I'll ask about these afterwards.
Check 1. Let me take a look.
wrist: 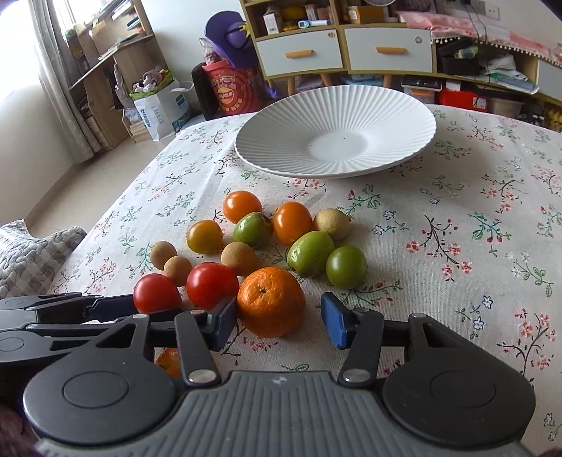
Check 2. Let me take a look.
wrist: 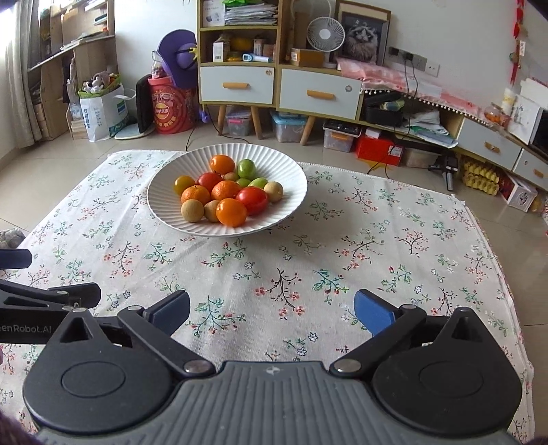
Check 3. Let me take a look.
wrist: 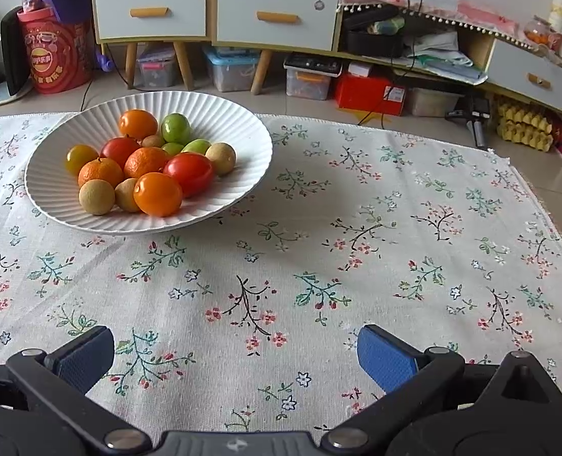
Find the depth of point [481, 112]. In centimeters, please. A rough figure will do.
114 centimetres
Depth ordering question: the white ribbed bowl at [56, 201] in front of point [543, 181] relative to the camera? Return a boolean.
True
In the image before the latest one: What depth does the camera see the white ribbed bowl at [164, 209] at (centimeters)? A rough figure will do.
29 centimetres
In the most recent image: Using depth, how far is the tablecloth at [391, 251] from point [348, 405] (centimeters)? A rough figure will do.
13 centimetres
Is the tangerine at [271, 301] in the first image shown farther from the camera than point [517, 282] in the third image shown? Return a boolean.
False
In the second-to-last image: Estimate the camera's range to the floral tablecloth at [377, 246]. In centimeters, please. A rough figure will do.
31 centimetres
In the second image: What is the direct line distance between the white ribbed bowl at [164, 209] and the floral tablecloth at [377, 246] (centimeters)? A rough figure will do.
27 centimetres
